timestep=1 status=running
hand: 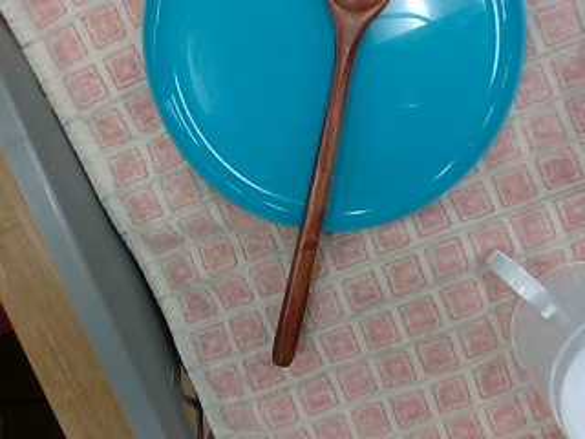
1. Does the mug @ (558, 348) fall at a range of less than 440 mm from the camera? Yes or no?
Yes.
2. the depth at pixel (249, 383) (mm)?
299
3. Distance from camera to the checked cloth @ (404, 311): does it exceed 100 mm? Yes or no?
Yes.
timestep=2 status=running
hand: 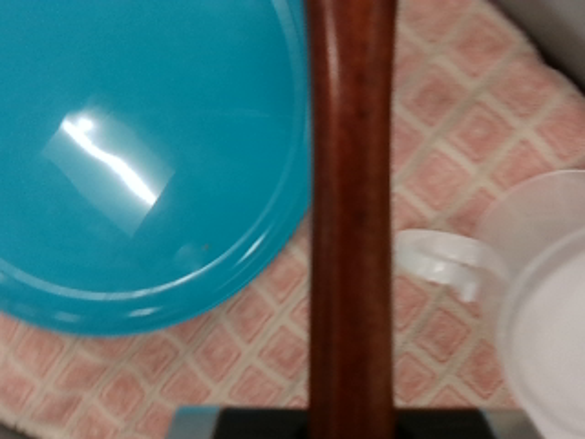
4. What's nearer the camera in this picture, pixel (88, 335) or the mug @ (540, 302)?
mug @ (540, 302)
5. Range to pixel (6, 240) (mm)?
224
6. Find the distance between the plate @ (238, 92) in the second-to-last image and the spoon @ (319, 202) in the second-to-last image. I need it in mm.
66
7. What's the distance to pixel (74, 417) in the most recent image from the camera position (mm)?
251
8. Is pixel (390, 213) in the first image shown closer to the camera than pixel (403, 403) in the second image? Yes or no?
No.
